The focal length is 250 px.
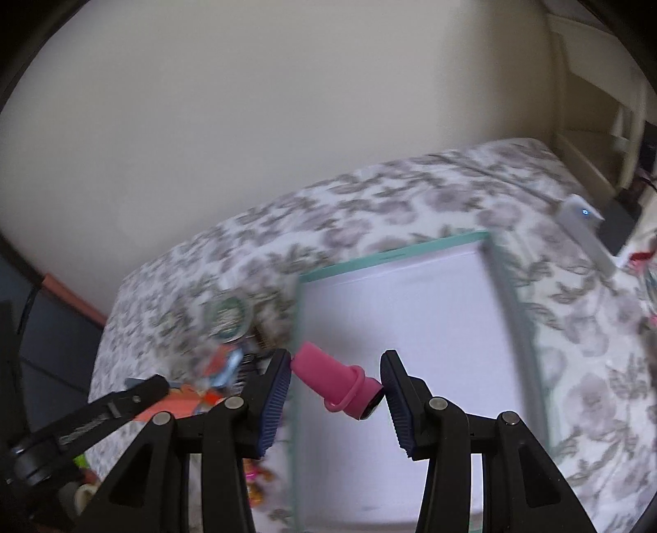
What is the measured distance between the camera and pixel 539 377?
153 millimetres

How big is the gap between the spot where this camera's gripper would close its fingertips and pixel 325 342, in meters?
0.150

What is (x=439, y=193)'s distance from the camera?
1.055ft

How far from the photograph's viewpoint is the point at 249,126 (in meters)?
0.363

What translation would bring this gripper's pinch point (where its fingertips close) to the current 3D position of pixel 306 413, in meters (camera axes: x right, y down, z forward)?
(-0.029, 0.094, 0.111)

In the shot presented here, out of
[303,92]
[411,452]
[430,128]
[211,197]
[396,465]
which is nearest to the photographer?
[411,452]

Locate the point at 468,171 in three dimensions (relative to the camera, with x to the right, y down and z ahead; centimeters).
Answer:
(20.9, -18.3, 32.2)

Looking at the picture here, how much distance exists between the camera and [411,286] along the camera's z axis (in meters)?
0.270

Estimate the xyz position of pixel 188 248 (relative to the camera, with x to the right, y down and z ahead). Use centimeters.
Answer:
(-35.4, -9.9, 53.9)

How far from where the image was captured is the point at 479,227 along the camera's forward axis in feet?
0.891

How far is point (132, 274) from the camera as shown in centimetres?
66.4

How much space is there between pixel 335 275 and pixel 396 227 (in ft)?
0.347

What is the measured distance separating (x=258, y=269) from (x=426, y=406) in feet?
1.151

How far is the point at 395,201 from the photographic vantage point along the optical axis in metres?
0.344

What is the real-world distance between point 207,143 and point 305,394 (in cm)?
46.3

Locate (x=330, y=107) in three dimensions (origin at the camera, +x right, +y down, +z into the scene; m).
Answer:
(-0.005, -0.300, 0.339)

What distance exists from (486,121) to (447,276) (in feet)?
1.101

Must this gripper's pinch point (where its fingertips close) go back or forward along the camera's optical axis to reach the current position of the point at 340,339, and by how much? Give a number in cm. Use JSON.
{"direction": "forward", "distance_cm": 14.3}

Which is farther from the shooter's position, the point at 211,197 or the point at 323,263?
the point at 211,197

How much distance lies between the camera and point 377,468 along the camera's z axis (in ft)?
0.620

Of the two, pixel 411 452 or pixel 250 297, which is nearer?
pixel 411 452

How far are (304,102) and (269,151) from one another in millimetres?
115

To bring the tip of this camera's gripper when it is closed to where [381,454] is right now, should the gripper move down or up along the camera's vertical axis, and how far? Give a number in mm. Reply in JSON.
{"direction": "down", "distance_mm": 117}

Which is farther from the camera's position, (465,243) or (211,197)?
(211,197)

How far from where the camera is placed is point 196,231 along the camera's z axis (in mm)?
565

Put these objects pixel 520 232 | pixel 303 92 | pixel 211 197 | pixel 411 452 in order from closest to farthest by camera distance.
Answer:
1. pixel 411 452
2. pixel 520 232
3. pixel 303 92
4. pixel 211 197

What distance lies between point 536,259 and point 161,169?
2.233ft
